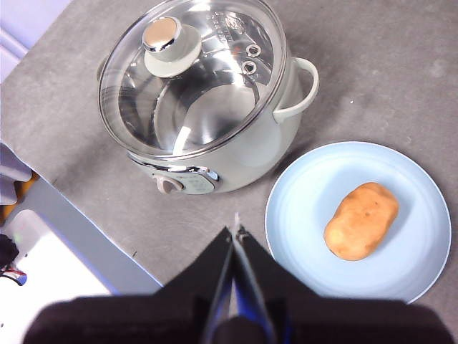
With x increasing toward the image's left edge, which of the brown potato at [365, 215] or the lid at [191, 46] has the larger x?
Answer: the lid
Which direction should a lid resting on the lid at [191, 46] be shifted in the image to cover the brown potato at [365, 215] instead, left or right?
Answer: right
